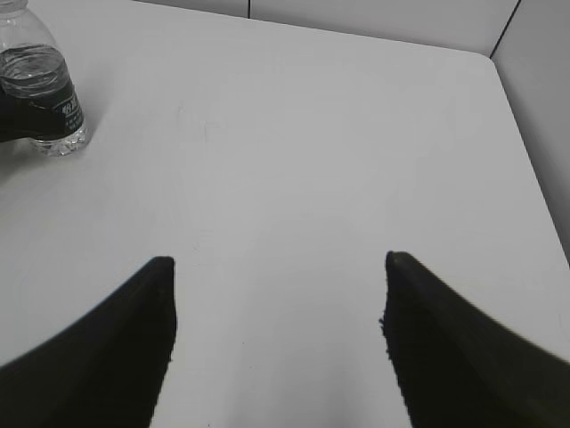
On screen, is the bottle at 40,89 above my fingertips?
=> Yes.
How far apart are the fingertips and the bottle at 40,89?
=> The bottle at 40,89 is 38.0 cm away.
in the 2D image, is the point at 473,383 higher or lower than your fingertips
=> In the 2D image, the point at 473,383 appears lower than the fingertips.
